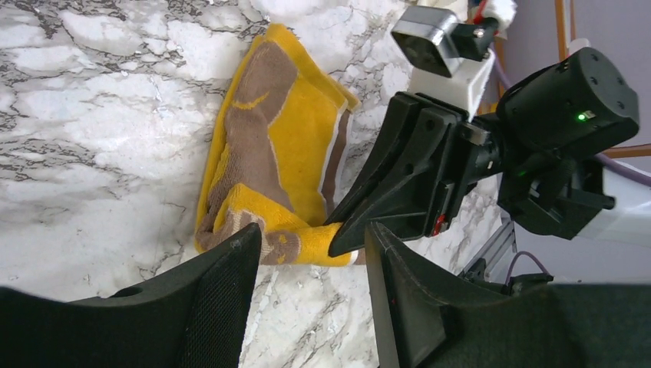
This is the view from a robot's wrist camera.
<question>The gripper tips — how far from the towel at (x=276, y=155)?</question>
<answer>0.141 m</answer>
